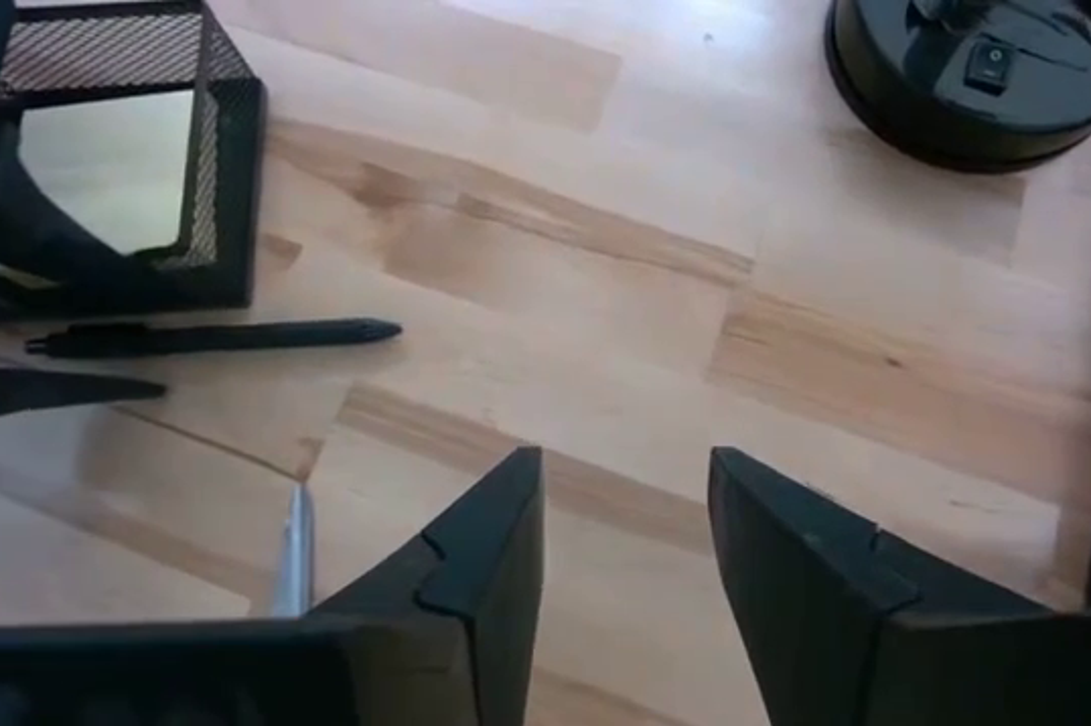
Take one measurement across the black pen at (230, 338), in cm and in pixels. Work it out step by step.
Physical size ≈ 14.6 cm
Edge pixels: (27, 343), (396, 334)
Size in the image = sqrt((396 - 27)^2 + (343 - 334)^2) = 369 px
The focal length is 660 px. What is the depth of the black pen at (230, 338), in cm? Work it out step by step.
Depth = focal length * physical size / size in the image = 660 * 14.6 / 369 = 26.1 cm
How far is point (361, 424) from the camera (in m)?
0.252
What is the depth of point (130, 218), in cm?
26.5
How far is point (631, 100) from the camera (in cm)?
28.9
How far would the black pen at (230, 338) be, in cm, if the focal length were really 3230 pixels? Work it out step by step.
Depth = focal length * physical size / size in the image = 3230 * 14.6 / 369 = 127.8 cm
